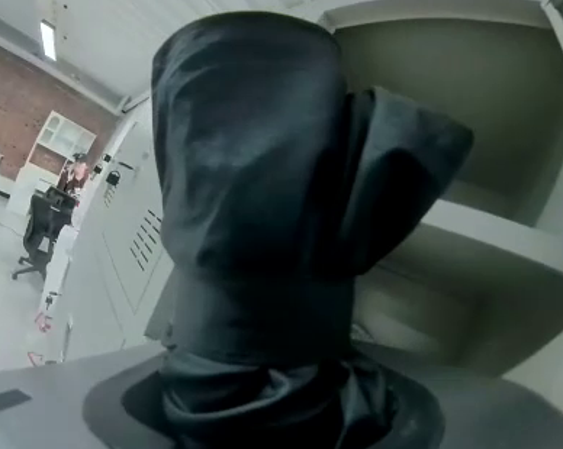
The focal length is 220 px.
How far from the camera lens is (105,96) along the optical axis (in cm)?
295.8

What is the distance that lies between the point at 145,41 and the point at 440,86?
2.772m

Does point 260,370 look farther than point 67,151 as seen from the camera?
No

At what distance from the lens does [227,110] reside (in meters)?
0.063

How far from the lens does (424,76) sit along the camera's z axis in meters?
0.220

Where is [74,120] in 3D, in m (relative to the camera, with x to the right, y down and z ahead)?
(-3.727, -1.903, 2.798)

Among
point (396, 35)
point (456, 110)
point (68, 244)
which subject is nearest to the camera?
point (396, 35)

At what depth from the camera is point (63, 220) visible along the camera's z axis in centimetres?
141.4

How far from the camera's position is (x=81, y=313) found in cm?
28.2

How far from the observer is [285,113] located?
0.063 m

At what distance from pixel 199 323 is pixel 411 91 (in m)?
0.350

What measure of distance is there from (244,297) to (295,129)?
2.19 inches

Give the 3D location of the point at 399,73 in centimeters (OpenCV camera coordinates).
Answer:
(15.7, -19.6, 23.6)

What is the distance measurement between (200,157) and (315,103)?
40 mm

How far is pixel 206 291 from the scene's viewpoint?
0.071 meters

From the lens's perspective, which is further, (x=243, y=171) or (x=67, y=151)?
(x=67, y=151)

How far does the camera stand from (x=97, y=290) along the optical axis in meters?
0.265

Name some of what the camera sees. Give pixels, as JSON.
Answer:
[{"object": "inner shelf", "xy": [483, 236]}]
